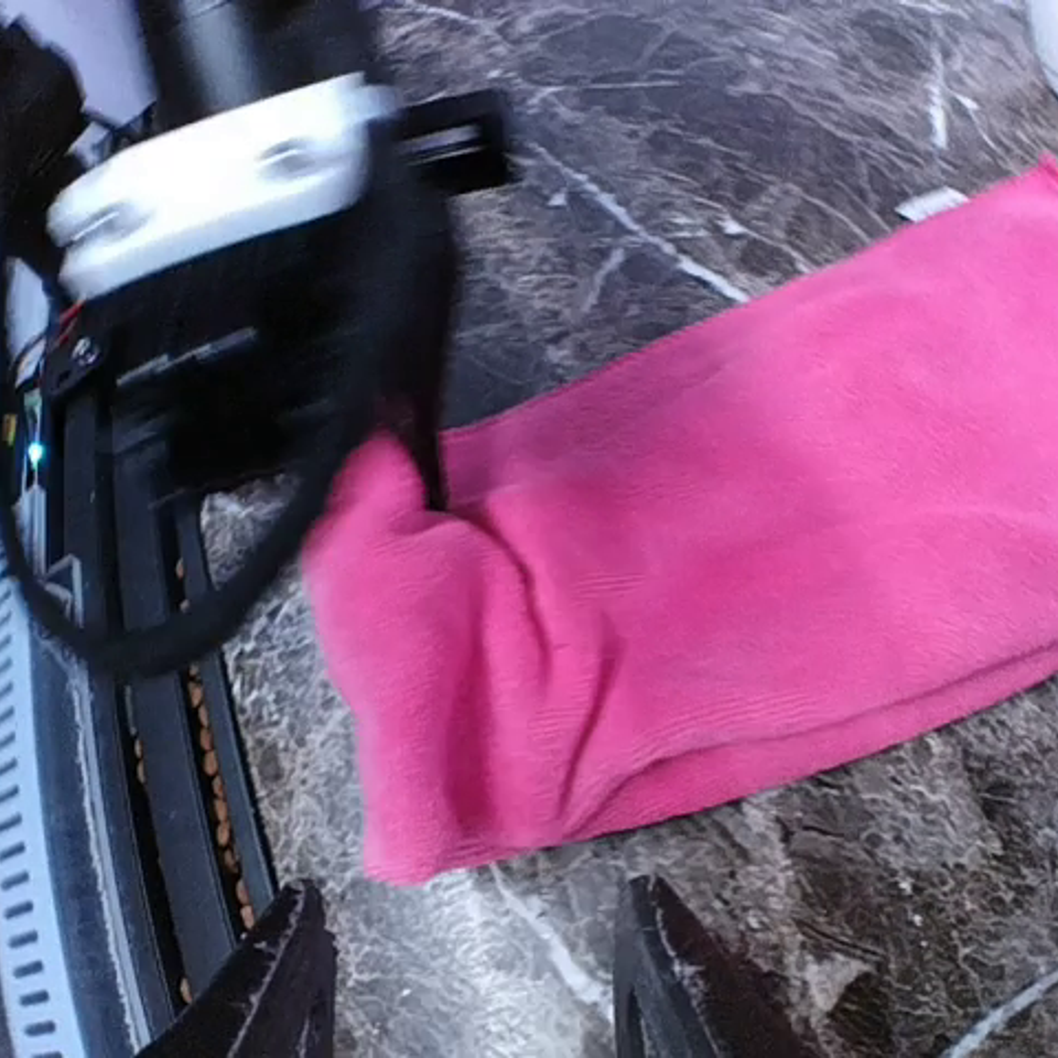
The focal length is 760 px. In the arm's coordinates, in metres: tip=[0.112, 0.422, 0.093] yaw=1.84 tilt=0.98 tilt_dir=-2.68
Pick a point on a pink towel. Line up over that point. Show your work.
Pink towel: at (860, 505)
Where the gripper would land: (571, 911)
Gap right in the image: about 0.081 m
Gap up in the image: about 0.087 m
Image right, in the arm's axes = (cos(yaw), sin(yaw)) = (cos(1.84), sin(1.84)) = (-0.266, 0.964)
Image up, in the arm's axes = (-sin(yaw), cos(yaw)) = (-0.964, -0.266)
Move = gap right * image right + gap up * image up = 0.081 * (-0.266, 0.964) + 0.087 * (-0.964, -0.266) = (-0.105, 0.055) m
Goal = tip + move = (0.112, 0.422) + (-0.105, 0.055) = (0.007, 0.477) m
Length of the move = sqrt((-0.105)^2 + 0.055^2) = 0.119 m
Lined up before the move (within 0.02 m)? 0.119 >= 0.02, so no
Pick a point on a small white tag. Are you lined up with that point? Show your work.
Small white tag: at (940, 199)
Where the gripper would land: (571, 911)
Gap right in the image: about 0.156 m
Gap up in the image: about 0.212 m
Image right, in the arm's axes = (cos(yaw), sin(yaw)) = (cos(1.84), sin(1.84)) = (-0.266, 0.964)
Image up, in the arm's axes = (-sin(yaw), cos(yaw)) = (-0.964, -0.266)
Move = gap right * image right + gap up * image up = 0.156 * (-0.266, 0.964) + 0.212 * (-0.964, -0.266) = (-0.246, 0.094) m
Goal = tip + move = (0.112, 0.422) + (-0.246, 0.094) = (-0.134, 0.516) m
Length of the move = sqrt((-0.246)^2 + 0.094^2) = 0.263 m
Lined up (within 0.02 m)? 0.263 >= 0.02, so no
